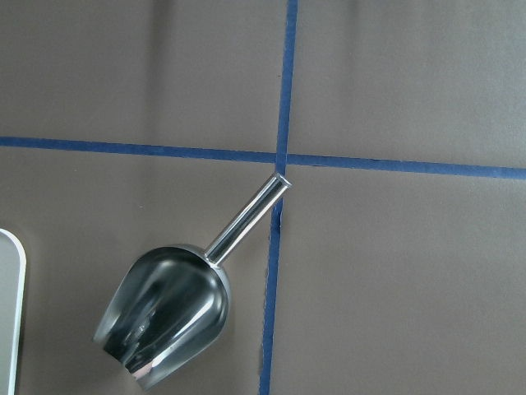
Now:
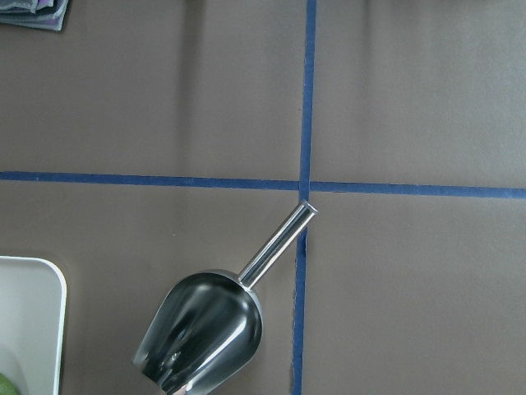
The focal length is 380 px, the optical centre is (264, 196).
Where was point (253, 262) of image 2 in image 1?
[221, 238]
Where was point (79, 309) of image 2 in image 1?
[40, 282]
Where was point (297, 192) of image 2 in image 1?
[273, 164]
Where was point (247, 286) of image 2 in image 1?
[214, 263]
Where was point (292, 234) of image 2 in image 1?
[262, 209]
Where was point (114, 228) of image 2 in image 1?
[78, 198]
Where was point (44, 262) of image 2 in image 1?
[2, 231]
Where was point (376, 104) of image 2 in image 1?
[360, 73]
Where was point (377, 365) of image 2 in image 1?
[351, 348]
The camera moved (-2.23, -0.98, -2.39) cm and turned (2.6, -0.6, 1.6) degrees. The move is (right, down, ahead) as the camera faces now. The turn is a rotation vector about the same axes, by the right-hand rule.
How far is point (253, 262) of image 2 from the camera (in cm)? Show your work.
Same point in image 1: (221, 238)
Lens distortion: small
With the camera's turn undone = (221, 238) rotated by (-2.6, 0.6, -1.6) degrees = (226, 257)
Shift in x = 226 - 253 = -27 px
Pixels from centre = 226 - 264 = -38 px
Depth = (focal length × move right - pixels from centre × move ahead) / shift = (380 × (-2.23) - (-38) × (-2.39)) / (-27) = (-847.4 - 90.82) / (-27) = -938.22 / (-27) = 34.7 cm
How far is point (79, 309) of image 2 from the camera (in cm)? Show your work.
Same point in image 1: (40, 282)
Lens distortion: small
With the camera's turn undone = (40, 282) rotated by (-2.6, 0.6, -1.6) degrees = (45, 306)
Shift in x = 45 - 79 = -34 px
Pixels from centre = 45 - 264 = -219 px
Depth = (focal length × move right - pixels from centre × move ahead) / shift = (380 × (-2.23) - (-219) × (-2.39)) / (-34) = (-847.4 - 523.41) / (-34) = -1370.81 / (-34) = 40.3 cm
